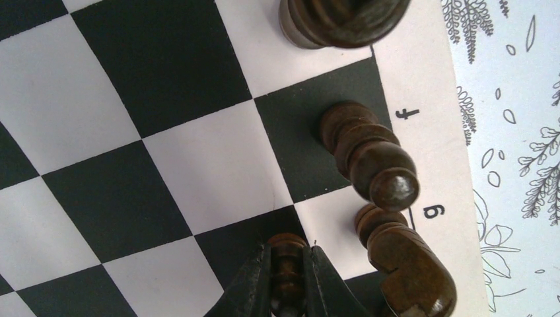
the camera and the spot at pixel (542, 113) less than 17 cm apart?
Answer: yes
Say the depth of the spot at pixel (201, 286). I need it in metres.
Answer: Close to 0.107 m.
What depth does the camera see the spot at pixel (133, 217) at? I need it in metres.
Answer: I'd estimate 0.097 m.
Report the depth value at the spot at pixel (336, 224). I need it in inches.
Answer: I'd estimate 3.9 in.
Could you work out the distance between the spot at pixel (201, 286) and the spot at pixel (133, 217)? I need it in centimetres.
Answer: About 3.6 cm apart.
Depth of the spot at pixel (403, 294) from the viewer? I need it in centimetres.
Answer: Roughly 6.9 cm.
